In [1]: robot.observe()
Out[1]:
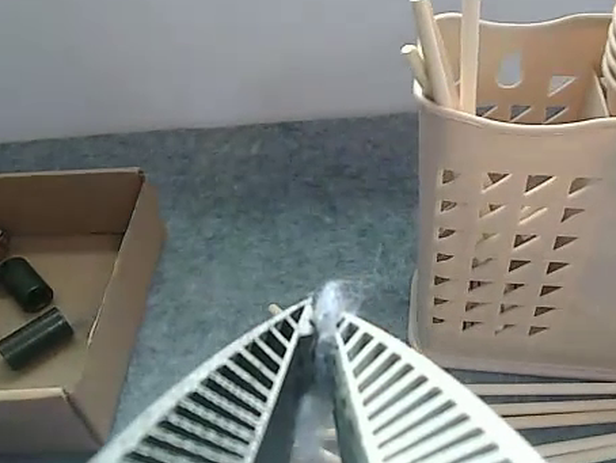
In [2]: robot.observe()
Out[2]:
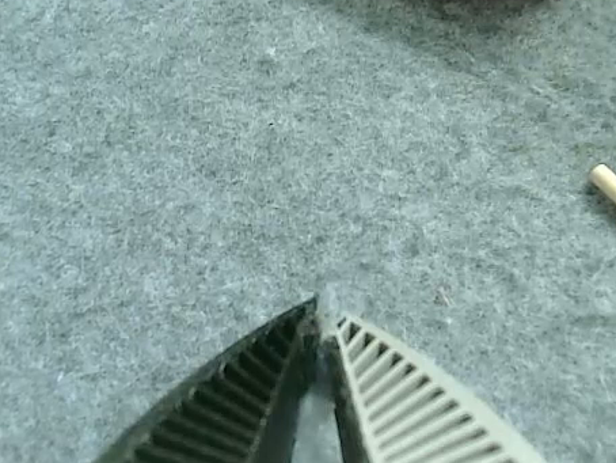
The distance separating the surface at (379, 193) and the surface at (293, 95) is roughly 0.046 m.
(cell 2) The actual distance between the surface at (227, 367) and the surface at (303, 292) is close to 0.062 m.
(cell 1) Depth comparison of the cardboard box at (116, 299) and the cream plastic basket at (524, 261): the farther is the cardboard box.
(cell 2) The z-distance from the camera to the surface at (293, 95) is 0.201 m.
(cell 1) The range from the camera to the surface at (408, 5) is 0.425 m.
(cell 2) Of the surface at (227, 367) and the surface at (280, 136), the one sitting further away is the surface at (280, 136).
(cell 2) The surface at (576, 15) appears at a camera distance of 0.196 m.
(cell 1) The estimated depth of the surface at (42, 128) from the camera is 0.500 m.
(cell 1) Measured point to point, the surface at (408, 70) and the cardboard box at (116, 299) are 0.274 m apart.
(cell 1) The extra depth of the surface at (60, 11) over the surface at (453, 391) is 0.331 m.
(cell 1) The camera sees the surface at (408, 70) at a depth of 0.460 m.
